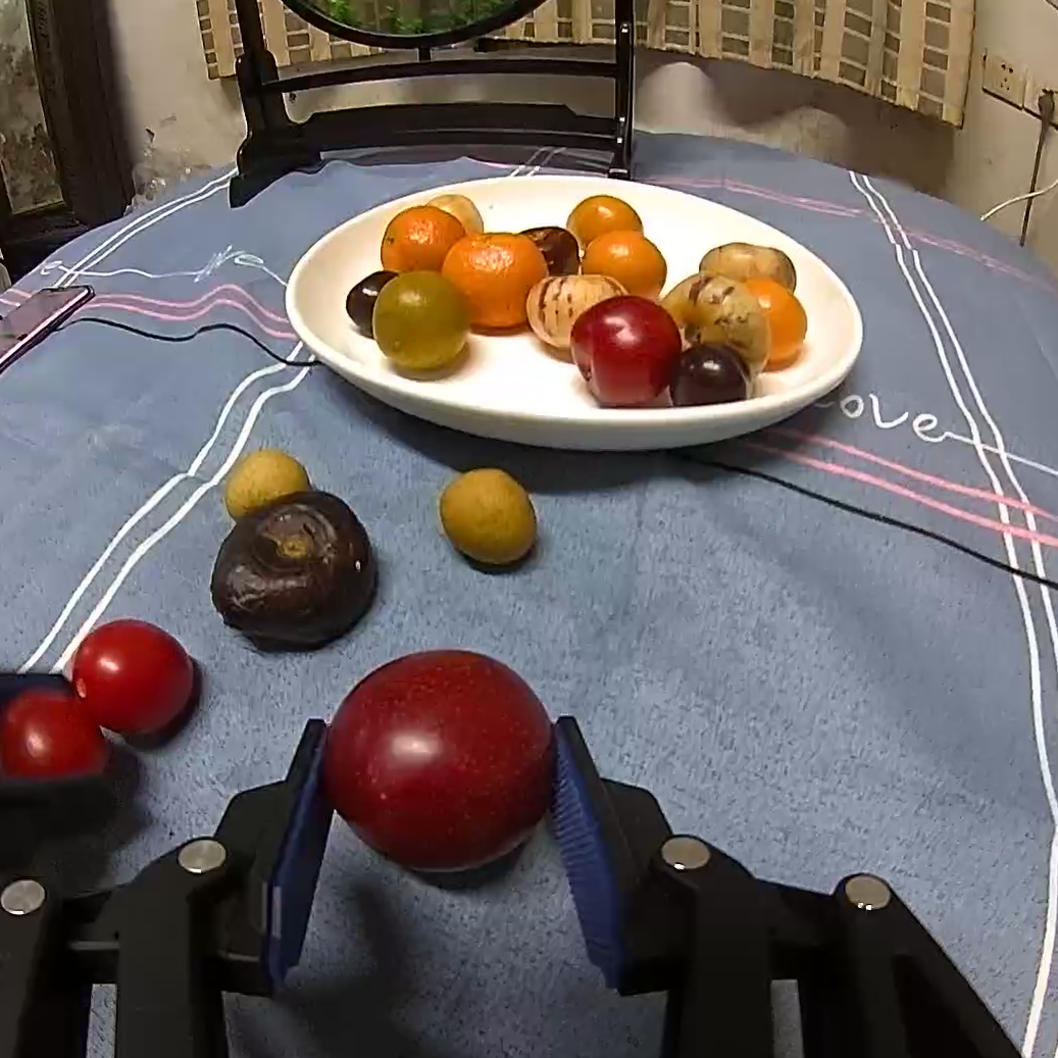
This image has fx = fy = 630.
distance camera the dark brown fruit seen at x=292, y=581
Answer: 15.8 cm
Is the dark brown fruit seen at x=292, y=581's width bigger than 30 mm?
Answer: yes
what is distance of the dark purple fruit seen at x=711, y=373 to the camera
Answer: 17.6 cm
